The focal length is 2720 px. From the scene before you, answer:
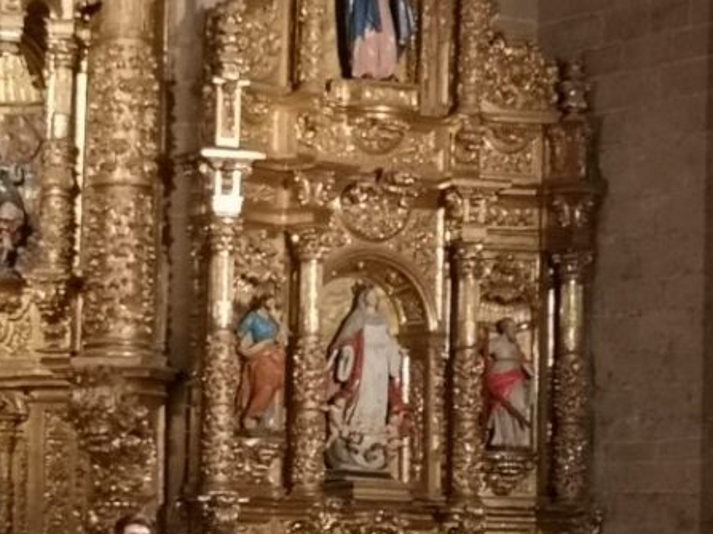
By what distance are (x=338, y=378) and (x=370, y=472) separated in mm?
692

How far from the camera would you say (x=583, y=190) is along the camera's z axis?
19.3 m

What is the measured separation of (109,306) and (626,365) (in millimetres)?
3862

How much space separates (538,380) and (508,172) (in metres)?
1.50

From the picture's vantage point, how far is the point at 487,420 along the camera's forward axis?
19.3m

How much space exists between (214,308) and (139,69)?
168cm

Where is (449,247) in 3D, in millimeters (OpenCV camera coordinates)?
(653, -135, 19279)

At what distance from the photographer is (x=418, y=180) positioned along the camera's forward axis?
62.6 feet

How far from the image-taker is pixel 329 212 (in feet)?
61.5

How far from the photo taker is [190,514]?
18006mm

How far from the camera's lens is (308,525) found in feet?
60.4

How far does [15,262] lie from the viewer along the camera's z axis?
18.6 metres

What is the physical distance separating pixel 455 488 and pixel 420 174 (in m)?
2.21

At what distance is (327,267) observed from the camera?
18830 mm

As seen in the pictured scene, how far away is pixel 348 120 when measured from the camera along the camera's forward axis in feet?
62.0

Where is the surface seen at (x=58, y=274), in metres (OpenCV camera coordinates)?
(-2.03, 0.05, 18.45)

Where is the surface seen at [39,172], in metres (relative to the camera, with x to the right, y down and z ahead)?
(-2.18, -0.65, 18.67)

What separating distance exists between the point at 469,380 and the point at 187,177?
8.22ft
